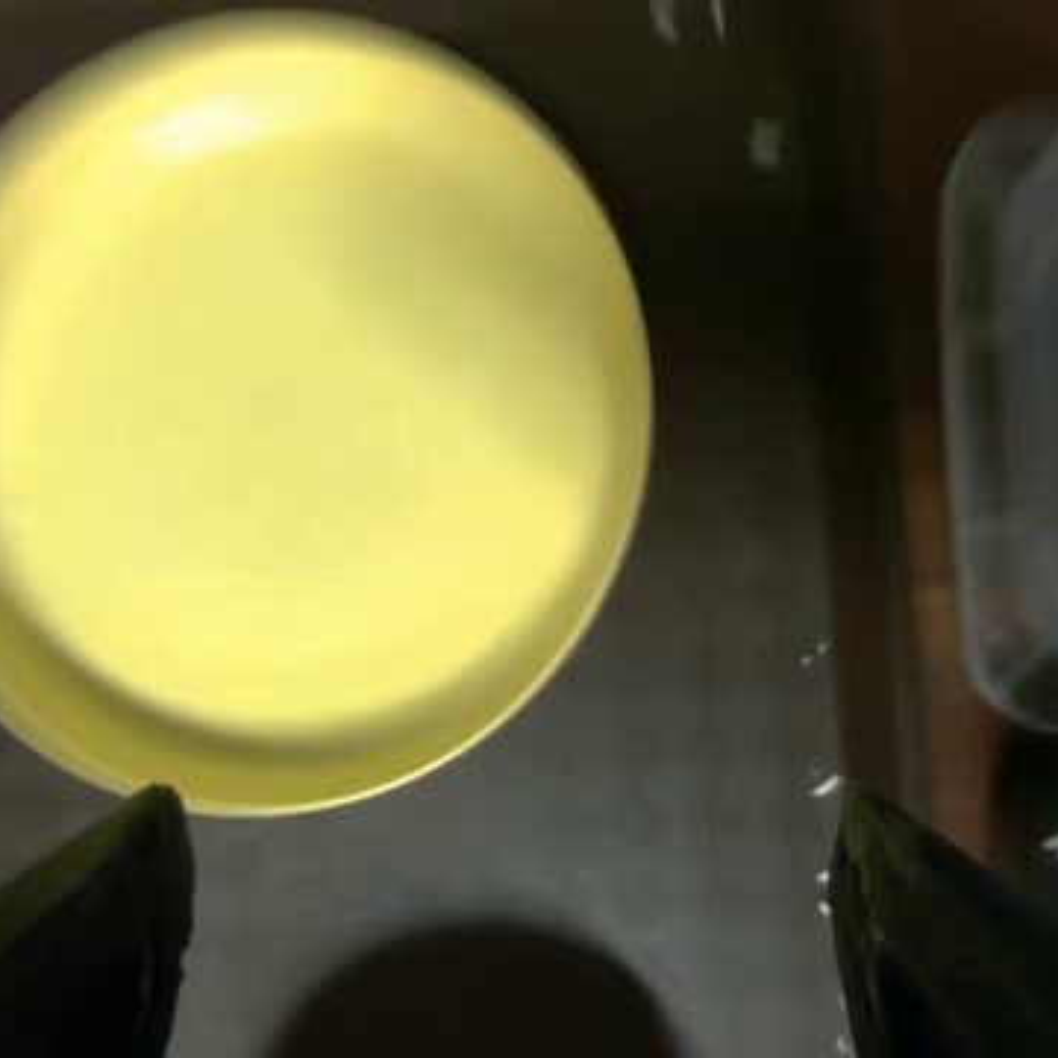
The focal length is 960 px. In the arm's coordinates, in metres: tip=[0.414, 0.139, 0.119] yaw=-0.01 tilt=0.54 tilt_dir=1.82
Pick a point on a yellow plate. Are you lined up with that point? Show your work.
Yellow plate: pixel (268, 409)
Where the gripper would land: (584, 723)
Gap right in the picture ≈ -0.079 m
Gap up in the picture ≈ 0.076 m
Picture right, in the arm's axes = (cos(yaw), sin(yaw)) = (cos(-0.01), sin(-0.01)) = (1.000, -0.010)
Picture up, in the arm's axes = (-sin(yaw), cos(yaw)) = (0.010, 1.000)
Move = gap right · picture right + gap up · picture up = -0.079 · (1.000, -0.010) + 0.076 · (0.010, 1.000) = (-0.078, 0.077) m
Goal = tip + move = (0.414, 0.139) + (-0.078, 0.077) = (0.336, 0.216) m
Distance to move = √((-0.078)² + 0.077²) = 0.110 m
Lined up (within 0.02 m)? 0.110 ≥ 0.02, so no
